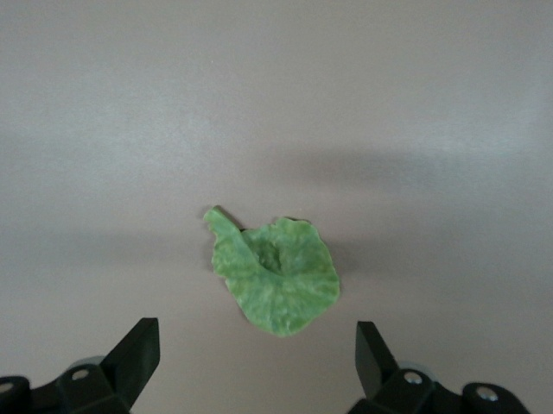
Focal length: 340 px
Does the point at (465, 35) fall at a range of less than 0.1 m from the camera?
No.

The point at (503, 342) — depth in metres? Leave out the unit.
0.353

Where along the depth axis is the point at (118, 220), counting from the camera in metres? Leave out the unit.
0.313

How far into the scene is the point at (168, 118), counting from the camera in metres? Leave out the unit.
0.299

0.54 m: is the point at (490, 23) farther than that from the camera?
No.

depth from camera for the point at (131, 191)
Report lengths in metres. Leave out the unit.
0.309

